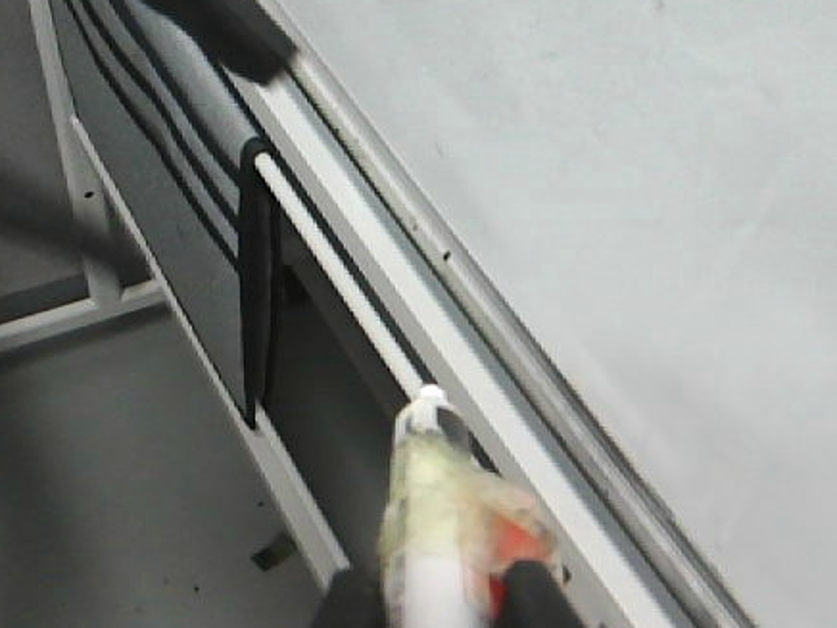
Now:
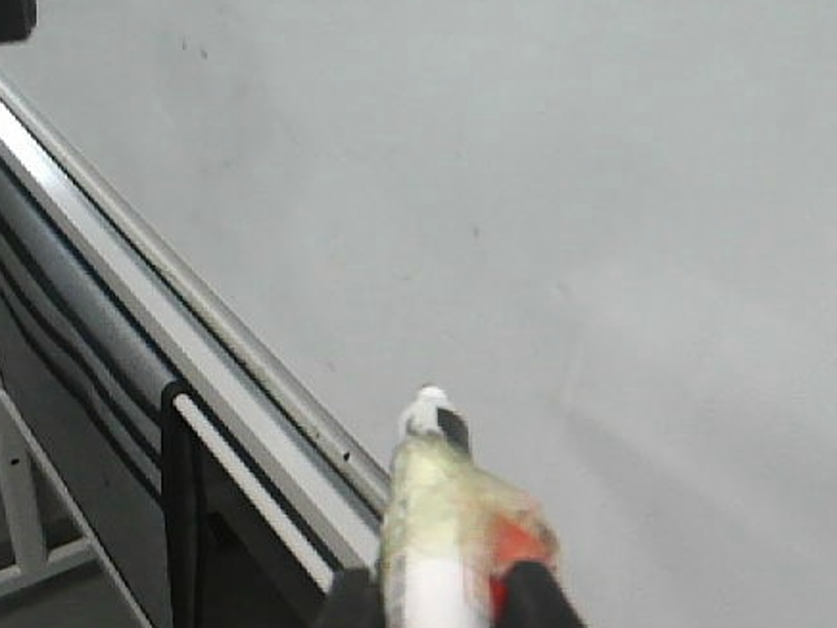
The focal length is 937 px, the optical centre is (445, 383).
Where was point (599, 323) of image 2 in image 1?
[816, 150]
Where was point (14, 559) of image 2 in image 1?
[88, 293]
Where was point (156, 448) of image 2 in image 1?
[233, 208]
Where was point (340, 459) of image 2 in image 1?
[439, 259]
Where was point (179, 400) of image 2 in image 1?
[260, 159]
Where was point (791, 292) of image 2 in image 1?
out of view
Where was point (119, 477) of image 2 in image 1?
[194, 232]
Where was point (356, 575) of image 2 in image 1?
on the gripper
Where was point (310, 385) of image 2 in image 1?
[413, 169]
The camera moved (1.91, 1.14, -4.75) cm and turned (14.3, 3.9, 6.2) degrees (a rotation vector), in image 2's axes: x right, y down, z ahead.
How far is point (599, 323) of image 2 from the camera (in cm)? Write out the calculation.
Same point in image 1: (816, 150)
Lens distortion: small
Without the rotation = (816, 150) rotated by (-14.3, -3.9, -6.2) degrees = (720, 358)
Shift in x = 720 − 599 = 121 px
Pixels from centre = 720 − 445 = 275 px
Depth = (focal length × move right − pixels from centre × move ahead) ÷ shift = (937 × 1.91 − 275 × (-4.75)) ÷ 121 = (1789.67 − (-1306.25)) ÷ 121 = 3095.92 ÷ 121 = 25.6 cm
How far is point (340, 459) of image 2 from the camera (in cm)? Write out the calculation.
Same point in image 1: (439, 259)
Lens distortion: small
Without the rotation = (439, 259) rotated by (-14.3, -3.9, -6.2) degrees = (374, 499)
Shift in y = 499 − 459 = 40 px
Pixels from centre = 499 − 383 = 116 px
Depth = (focal length × move down − pixels from centre × move ahead) ÷ shift = (937 × 1.14 − 116 × (-4.75)) ÷ 40 = (1068.18 − (-551)) ÷ 40 = 1619.18 ÷ 40 = 40.5 cm
